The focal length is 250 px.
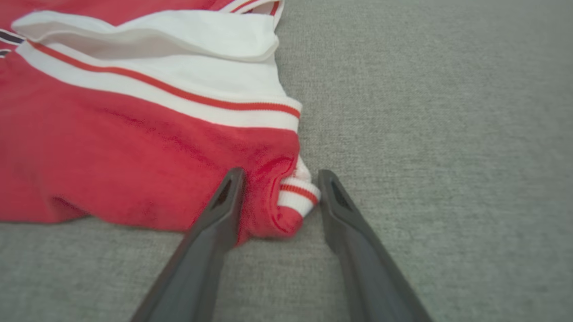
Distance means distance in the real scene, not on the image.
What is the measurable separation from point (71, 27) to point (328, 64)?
135mm

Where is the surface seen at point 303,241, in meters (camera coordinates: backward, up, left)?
(-0.087, -0.027, -0.006)

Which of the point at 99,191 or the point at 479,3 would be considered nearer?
the point at 99,191

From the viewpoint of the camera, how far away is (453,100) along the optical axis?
125mm

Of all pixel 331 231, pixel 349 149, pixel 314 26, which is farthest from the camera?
pixel 314 26

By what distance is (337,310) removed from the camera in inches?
3.00

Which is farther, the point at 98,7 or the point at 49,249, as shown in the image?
the point at 98,7

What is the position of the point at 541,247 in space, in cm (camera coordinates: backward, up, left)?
(-8.6, -2.9, -8.6)

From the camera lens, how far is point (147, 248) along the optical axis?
0.281 feet

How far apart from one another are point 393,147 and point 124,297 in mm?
113

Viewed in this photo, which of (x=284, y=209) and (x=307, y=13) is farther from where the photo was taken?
(x=307, y=13)

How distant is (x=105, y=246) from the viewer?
0.085m

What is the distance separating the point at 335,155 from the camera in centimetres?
10.7

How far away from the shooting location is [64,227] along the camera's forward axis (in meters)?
0.090

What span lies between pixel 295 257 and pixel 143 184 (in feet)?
0.204

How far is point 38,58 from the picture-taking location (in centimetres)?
11.9

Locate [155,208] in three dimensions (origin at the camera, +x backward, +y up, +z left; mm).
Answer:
(-89, -17, 48)

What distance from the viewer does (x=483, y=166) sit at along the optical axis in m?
0.104

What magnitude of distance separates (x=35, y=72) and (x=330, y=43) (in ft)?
0.537

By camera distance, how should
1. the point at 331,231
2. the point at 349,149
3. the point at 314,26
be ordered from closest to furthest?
the point at 331,231
the point at 349,149
the point at 314,26

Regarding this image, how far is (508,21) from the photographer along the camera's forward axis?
17.8cm

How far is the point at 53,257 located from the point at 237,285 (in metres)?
0.068

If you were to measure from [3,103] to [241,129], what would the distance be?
0.118 metres
